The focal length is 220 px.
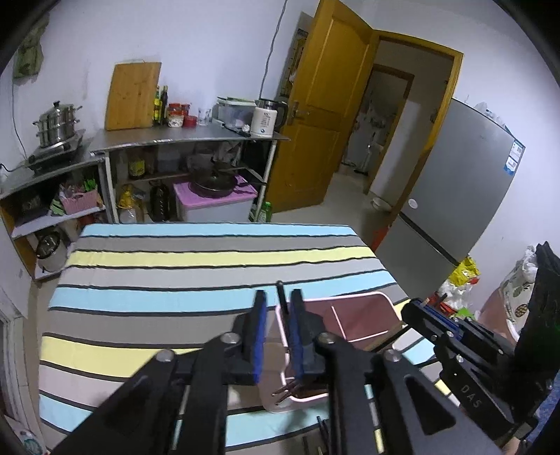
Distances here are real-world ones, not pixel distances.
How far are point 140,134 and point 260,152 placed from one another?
33.95 inches

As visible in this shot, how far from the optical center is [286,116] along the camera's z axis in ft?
4.002

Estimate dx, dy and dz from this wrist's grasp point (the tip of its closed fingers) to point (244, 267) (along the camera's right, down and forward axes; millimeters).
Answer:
(-63, 17, 277)

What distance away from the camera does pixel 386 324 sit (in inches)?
8.98

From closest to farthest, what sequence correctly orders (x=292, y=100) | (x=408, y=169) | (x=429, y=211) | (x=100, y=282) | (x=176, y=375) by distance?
(x=176, y=375) → (x=100, y=282) → (x=429, y=211) → (x=292, y=100) → (x=408, y=169)

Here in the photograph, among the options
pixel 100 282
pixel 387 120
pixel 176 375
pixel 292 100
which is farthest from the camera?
pixel 387 120

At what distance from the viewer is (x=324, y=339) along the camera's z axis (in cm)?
7.5

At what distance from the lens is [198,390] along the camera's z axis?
0.049 metres

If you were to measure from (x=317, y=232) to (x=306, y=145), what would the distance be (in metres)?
1.268

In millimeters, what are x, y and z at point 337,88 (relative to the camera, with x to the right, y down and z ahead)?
(479, -1214, 1350)

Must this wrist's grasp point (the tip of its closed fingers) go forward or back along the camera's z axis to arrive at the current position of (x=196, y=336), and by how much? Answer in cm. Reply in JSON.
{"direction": "forward", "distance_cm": 14.6}

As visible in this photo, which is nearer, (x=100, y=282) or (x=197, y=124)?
(x=100, y=282)

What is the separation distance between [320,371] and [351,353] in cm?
1.3

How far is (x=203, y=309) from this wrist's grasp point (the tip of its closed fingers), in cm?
22.9

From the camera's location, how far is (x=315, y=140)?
1.623 meters

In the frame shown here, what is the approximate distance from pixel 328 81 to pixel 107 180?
5.230 feet

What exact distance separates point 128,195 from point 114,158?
30.0cm

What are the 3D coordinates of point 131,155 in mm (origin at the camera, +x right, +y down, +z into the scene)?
(-894, -522, 1031)

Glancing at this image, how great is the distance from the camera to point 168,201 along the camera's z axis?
1421mm

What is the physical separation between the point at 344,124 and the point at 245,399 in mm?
2036

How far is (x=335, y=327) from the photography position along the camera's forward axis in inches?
8.69

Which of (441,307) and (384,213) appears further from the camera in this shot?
(384,213)

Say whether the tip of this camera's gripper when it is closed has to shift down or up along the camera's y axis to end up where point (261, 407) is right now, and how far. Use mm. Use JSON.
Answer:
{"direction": "down", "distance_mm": 185}

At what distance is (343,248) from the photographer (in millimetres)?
548

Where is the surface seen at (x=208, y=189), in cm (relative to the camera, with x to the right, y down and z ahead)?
(-41.9, -31.7, 125.5)

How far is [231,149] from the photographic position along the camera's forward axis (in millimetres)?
1422

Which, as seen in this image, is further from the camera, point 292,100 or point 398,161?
point 398,161
